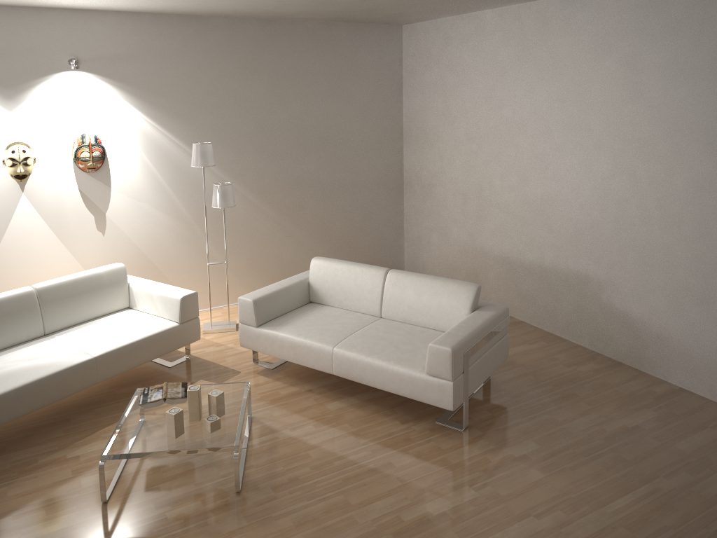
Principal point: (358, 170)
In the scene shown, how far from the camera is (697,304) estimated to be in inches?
162

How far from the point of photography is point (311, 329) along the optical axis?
4.37m

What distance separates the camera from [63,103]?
5145 millimetres

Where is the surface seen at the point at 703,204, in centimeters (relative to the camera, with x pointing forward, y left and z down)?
(402, -226, 22)

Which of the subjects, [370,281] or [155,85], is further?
[155,85]

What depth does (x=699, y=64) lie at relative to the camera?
13.0ft

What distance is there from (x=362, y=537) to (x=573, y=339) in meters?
2.81

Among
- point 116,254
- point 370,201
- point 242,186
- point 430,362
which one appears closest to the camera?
point 430,362

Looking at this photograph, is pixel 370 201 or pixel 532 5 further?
pixel 370 201

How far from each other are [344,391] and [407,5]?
314 centimetres

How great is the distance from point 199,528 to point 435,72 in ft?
15.2

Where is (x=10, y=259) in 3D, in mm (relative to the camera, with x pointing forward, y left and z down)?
(5058, 2874, 731)

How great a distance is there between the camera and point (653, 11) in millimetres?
4212

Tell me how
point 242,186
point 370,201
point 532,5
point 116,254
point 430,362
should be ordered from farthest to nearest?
point 370,201 > point 242,186 > point 116,254 > point 532,5 > point 430,362

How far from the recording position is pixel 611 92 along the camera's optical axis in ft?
14.9

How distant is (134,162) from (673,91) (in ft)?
14.3

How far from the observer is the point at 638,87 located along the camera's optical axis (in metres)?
4.36

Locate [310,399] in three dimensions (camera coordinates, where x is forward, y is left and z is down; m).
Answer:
(4.17, 0.33, 1.56)

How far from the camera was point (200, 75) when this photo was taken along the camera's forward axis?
5.70 meters

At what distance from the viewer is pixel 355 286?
4.71m

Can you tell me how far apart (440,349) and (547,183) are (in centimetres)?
212

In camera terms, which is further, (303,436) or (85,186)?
(85,186)

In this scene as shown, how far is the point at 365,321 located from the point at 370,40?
3.26m
